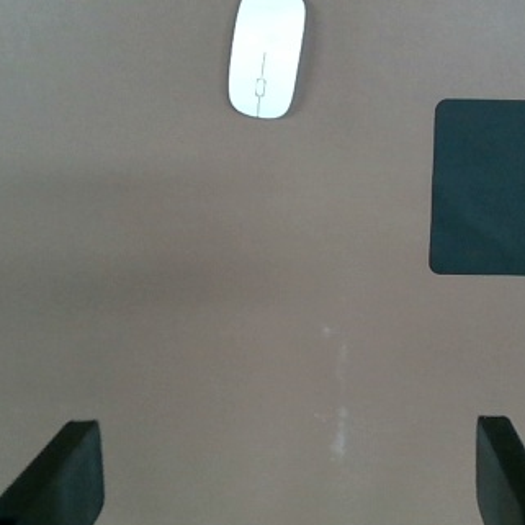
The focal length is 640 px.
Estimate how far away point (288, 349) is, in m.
0.61
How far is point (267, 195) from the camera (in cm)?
58.4
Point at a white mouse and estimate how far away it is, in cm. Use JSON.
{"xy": [270, 18], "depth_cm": 54.1}
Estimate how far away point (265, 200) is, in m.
0.58
